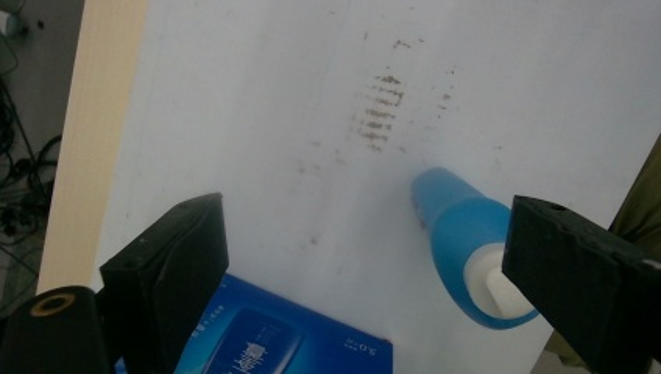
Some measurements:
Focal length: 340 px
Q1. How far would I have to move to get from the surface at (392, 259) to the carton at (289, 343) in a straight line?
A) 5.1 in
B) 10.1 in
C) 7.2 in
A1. A

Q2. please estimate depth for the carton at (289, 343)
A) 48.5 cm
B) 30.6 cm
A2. B

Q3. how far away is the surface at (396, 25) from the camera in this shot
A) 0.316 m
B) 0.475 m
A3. A

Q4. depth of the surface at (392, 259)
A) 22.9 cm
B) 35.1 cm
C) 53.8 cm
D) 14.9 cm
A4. B

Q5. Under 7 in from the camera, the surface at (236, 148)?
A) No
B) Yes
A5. A

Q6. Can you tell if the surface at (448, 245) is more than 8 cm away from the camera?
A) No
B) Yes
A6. B

